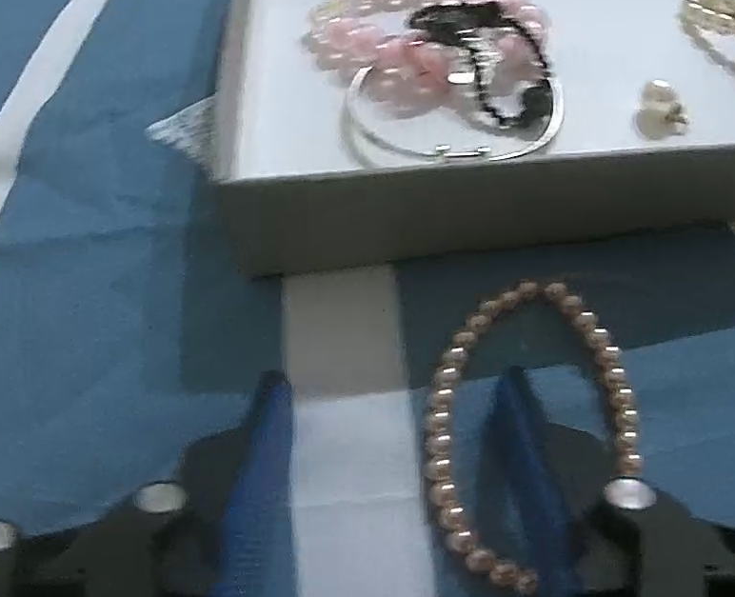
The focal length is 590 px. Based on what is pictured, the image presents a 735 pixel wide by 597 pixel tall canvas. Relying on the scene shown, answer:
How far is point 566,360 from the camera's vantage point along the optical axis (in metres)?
0.132

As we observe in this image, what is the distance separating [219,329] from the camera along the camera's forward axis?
0.142m

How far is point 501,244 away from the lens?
0.145 m

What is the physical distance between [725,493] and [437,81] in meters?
0.148

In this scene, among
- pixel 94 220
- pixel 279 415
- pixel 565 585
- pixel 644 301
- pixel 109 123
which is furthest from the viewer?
pixel 109 123

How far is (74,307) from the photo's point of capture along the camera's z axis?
5.80 inches

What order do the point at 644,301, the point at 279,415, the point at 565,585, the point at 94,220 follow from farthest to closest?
1. the point at 94,220
2. the point at 644,301
3. the point at 279,415
4. the point at 565,585

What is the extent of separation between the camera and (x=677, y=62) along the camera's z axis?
0.196m

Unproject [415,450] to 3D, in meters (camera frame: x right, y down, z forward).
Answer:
(0.010, 0.033, 0.123)

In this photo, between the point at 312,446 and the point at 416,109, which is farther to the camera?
the point at 416,109

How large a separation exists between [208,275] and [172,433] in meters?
0.044

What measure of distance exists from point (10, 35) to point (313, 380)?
260mm

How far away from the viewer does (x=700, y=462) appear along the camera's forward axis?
0.115 meters

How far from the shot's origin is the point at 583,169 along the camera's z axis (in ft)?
0.403

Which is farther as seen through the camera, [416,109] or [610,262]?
[416,109]

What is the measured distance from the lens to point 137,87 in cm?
20.3

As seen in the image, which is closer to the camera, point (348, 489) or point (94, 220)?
point (348, 489)

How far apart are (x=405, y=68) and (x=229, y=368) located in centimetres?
11.2

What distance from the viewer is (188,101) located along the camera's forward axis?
0.195 m

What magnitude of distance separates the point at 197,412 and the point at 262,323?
2.7cm

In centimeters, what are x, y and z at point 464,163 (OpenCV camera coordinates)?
(2.0, -2.8, 12.0)

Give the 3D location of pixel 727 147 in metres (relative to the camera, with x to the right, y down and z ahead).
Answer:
(0.088, -0.036, 0.121)

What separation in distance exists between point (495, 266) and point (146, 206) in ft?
0.339
